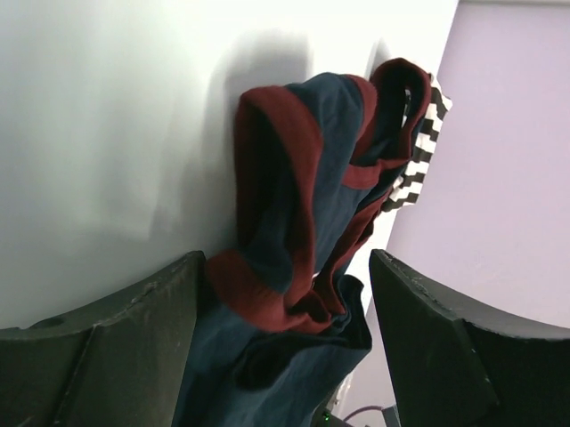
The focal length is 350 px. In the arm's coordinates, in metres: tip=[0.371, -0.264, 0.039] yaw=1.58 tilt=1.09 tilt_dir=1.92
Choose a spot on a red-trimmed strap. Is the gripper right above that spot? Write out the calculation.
Red-trimmed strap: at (276, 222)
Where the gripper would land: (276, 251)
Gap right in the picture ≈ 0.006 m
Gap up in the picture ≈ 0.010 m
Picture right, in the arm's axes = (cos(yaw), sin(yaw)) = (cos(1.58), sin(1.58)) = (-0.009, 1.000)
Picture up, in the arm's axes = (-sin(yaw), cos(yaw)) = (-1.000, -0.009)
Move = gap right × picture right + gap up × picture up = 0.006 × (-0.009, 1.000) + 0.010 × (-1.000, -0.009) = (-0.010, 0.006) m
Goal = tip + move = (0.371, -0.264) + (-0.010, 0.006) = (0.361, -0.258) m
Distance to move = √((-0.010)² + 0.006²) = 0.012 m
Lined up (within 0.02 m)? 0.012 < 0.02, so yes
